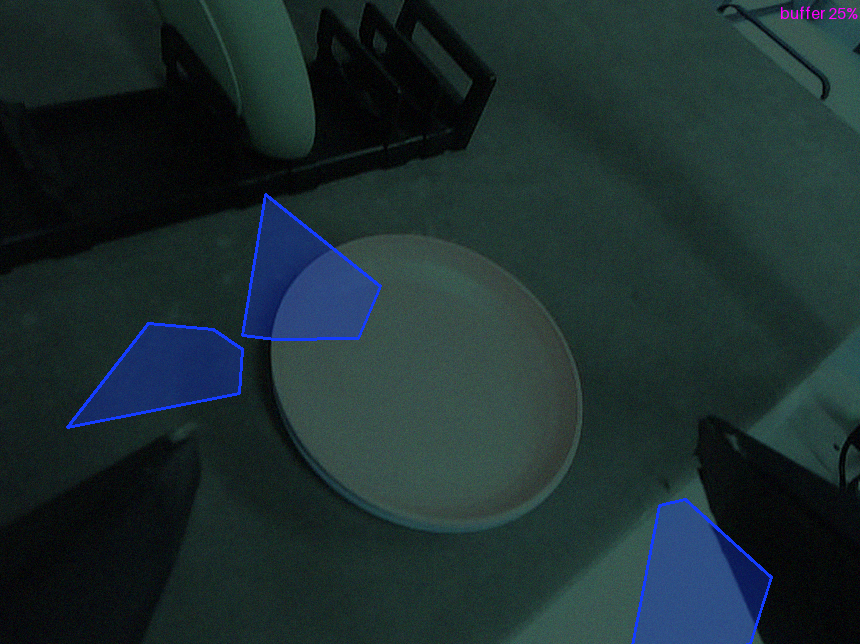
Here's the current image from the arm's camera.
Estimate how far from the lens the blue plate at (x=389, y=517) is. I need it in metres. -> 0.376 meters
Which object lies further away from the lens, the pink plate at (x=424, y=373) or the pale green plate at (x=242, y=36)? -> the pink plate
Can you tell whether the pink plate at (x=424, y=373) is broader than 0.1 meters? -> yep
